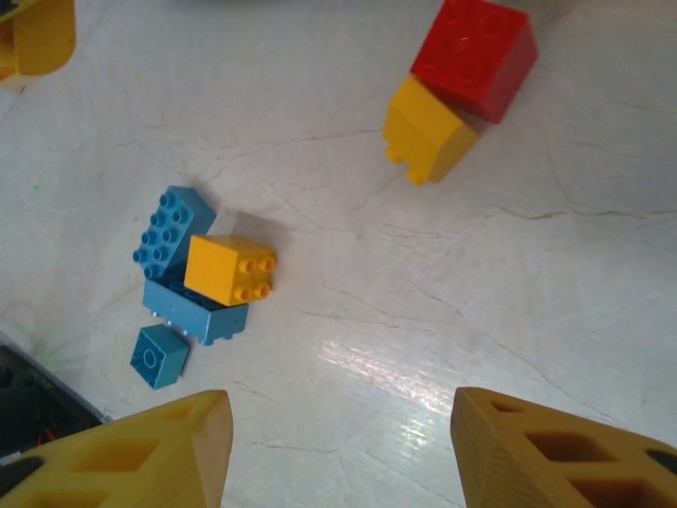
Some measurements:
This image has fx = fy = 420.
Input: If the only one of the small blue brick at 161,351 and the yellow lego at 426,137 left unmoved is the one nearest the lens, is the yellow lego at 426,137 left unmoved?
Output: Yes
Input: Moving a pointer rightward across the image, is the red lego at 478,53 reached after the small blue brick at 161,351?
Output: Yes
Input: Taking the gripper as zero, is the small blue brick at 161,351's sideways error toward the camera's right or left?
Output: Left
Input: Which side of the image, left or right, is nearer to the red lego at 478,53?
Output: Right
